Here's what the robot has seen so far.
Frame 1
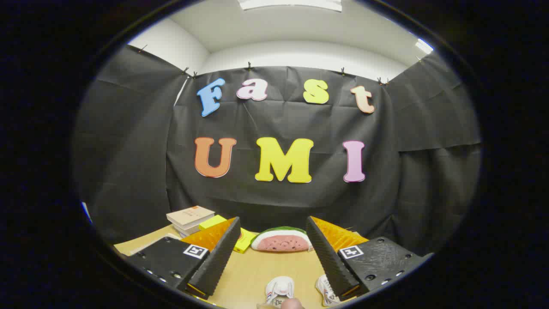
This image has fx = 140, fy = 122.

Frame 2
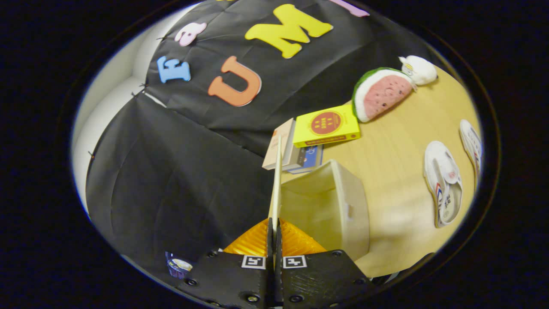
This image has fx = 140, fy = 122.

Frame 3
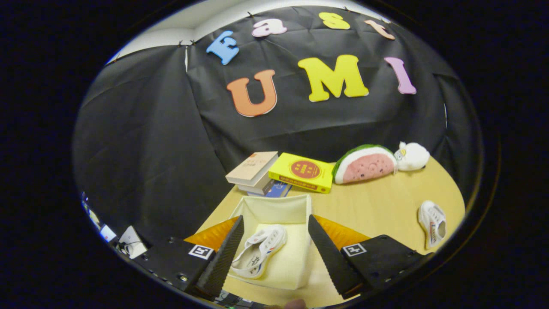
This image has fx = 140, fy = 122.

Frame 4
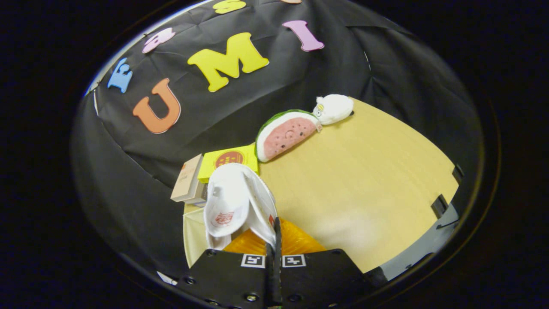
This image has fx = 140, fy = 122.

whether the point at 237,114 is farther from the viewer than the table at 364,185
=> Yes
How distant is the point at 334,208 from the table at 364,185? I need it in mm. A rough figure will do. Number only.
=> 119
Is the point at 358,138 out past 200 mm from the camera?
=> Yes
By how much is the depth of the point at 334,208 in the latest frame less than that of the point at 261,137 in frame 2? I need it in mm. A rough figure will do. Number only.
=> 633
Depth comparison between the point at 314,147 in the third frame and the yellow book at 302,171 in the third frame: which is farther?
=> point at 314,147 in the third frame
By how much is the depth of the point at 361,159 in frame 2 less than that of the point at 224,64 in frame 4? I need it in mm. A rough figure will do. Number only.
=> 79
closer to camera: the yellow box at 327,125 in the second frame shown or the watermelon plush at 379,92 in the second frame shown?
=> watermelon plush
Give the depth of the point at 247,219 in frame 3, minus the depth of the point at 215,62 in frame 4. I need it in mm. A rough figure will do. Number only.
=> -106
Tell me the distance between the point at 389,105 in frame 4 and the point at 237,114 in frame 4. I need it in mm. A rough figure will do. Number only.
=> 1069
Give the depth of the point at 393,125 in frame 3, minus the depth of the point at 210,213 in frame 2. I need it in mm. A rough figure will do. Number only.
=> -177
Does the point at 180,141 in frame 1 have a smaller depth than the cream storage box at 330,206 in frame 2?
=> No
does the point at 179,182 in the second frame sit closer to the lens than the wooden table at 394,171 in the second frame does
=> No
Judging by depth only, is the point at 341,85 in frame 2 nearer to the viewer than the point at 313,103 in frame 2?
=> Yes
